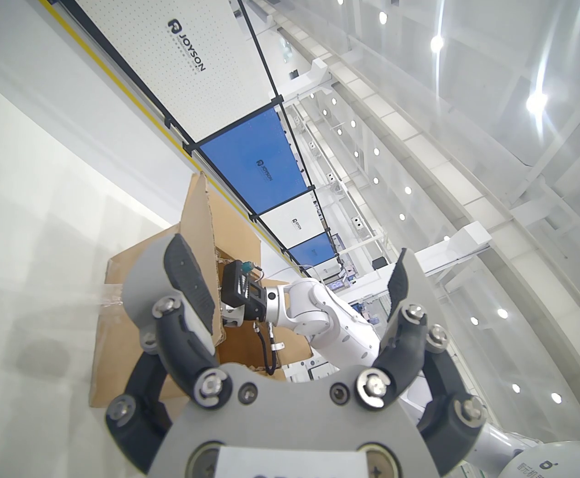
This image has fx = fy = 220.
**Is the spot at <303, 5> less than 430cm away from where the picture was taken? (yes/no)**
No.

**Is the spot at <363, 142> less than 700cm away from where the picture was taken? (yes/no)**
No.

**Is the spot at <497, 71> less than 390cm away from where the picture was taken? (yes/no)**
No.

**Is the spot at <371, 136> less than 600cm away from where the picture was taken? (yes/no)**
No.

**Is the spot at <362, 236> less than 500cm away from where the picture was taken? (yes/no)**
No.

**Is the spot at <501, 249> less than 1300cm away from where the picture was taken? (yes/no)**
Yes.

